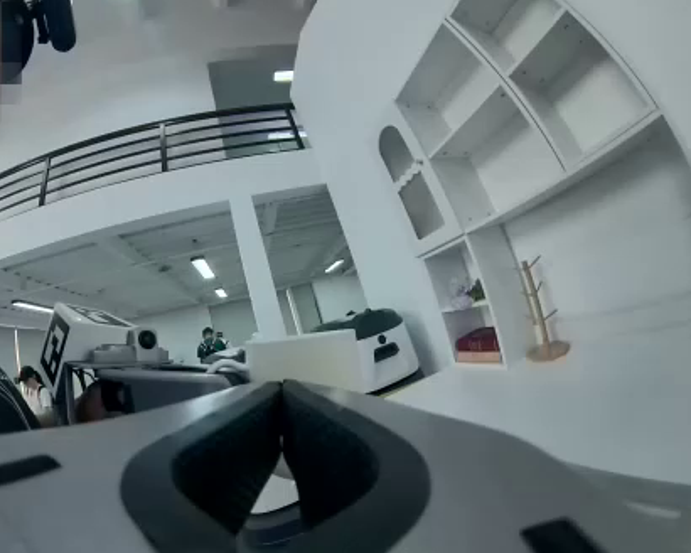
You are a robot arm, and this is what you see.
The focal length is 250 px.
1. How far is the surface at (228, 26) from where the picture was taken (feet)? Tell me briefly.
The camera sees the surface at (228, 26) at a depth of 7.5 feet.
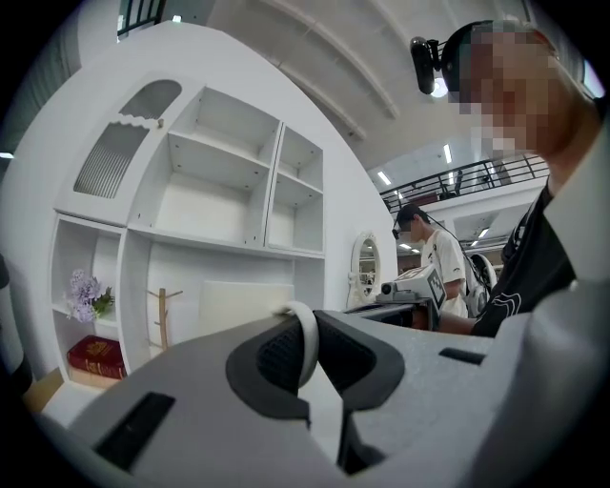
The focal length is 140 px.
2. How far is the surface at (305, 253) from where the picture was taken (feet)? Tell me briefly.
The camera sees the surface at (305, 253) at a depth of 1.9 feet.
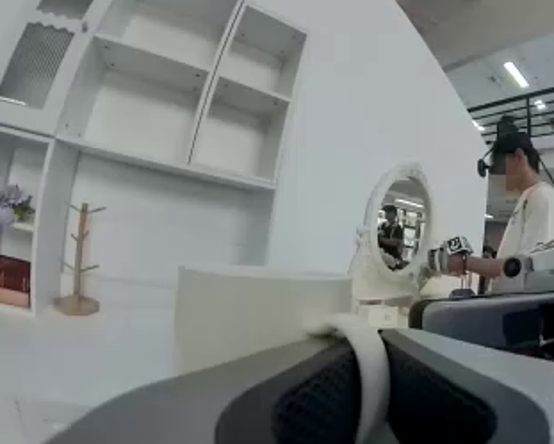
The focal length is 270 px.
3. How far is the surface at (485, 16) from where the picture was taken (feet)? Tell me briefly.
The camera sees the surface at (485, 16) at a depth of 9.5 feet.
